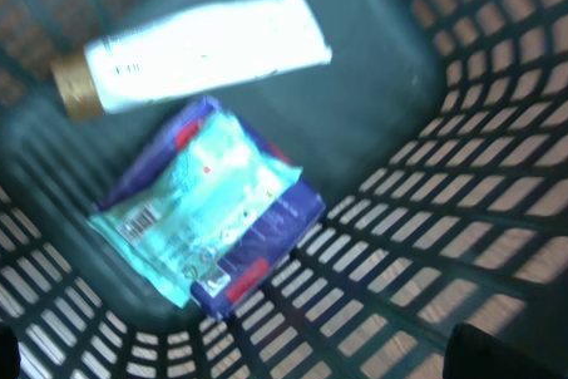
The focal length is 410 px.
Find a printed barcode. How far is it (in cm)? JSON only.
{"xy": [141, 221], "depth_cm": 27.1}
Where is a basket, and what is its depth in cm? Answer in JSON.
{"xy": [450, 133], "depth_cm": 30.7}
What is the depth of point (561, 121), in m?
0.224
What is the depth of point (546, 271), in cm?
15.9
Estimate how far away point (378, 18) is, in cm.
36.2
